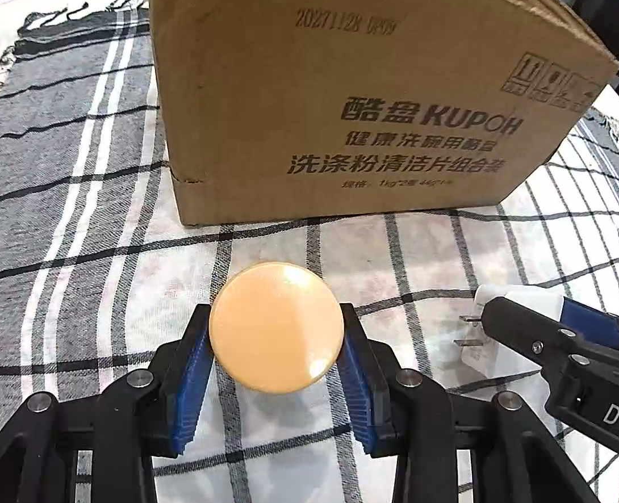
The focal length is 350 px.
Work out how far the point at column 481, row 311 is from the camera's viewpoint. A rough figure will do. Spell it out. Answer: Sixteen centimetres.
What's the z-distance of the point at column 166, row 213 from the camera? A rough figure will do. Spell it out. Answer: Nineteen centimetres.
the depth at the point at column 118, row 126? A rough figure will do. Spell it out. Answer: Twenty-one centimetres.
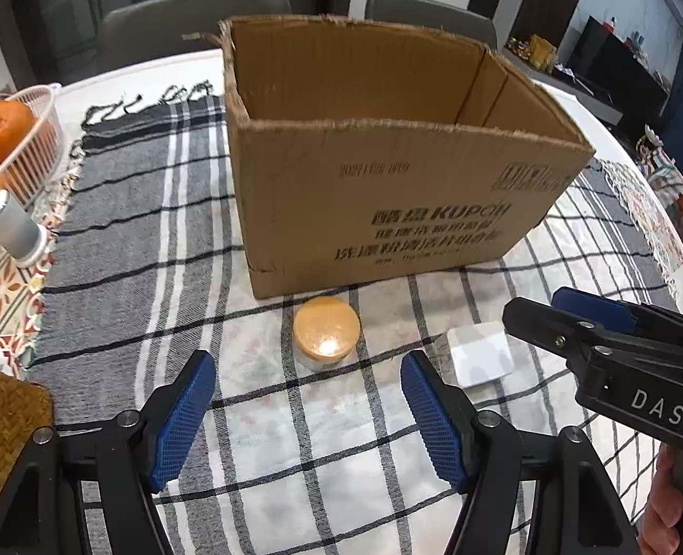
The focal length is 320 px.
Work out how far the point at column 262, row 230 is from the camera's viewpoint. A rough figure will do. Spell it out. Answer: Fifteen centimetres.
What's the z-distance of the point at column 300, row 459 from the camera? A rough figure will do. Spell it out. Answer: Eighteen centimetres.
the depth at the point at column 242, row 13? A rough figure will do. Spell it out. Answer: Forty centimetres.
